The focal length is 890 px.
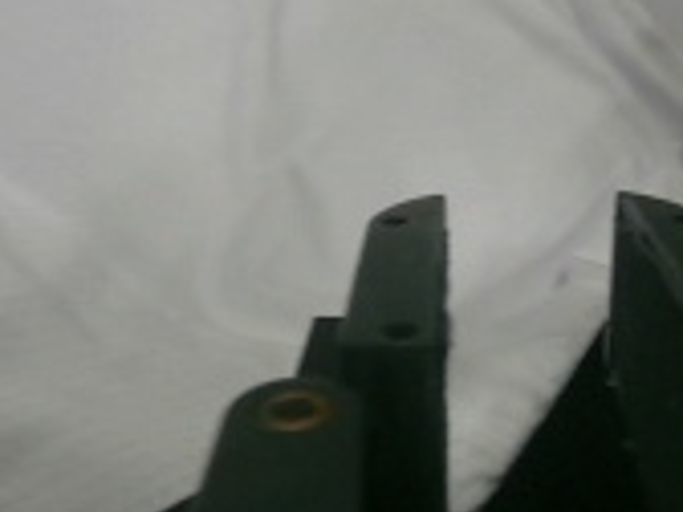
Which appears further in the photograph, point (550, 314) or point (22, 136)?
point (550, 314)

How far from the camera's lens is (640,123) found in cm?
22.4

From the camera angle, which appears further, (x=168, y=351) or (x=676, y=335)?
(x=168, y=351)

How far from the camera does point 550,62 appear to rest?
0.222m

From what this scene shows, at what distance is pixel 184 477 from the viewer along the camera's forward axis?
157 mm

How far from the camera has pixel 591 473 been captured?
0.587 ft

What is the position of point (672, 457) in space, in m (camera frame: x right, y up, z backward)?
(0.030, -0.018, -0.078)

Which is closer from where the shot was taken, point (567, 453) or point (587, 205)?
point (567, 453)

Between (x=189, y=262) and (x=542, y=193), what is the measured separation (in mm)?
84

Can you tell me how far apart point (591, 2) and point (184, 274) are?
139 mm

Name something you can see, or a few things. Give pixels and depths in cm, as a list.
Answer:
- white cloth (2,67): 17.5 cm

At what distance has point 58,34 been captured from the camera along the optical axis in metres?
0.181

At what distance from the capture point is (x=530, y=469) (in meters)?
0.176

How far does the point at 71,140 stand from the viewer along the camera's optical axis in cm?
17.4

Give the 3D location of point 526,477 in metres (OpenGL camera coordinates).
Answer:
(0.037, -0.044, -0.175)

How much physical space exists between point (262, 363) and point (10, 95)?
69 millimetres

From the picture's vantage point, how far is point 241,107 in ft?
0.618

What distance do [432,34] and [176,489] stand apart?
0.121 metres
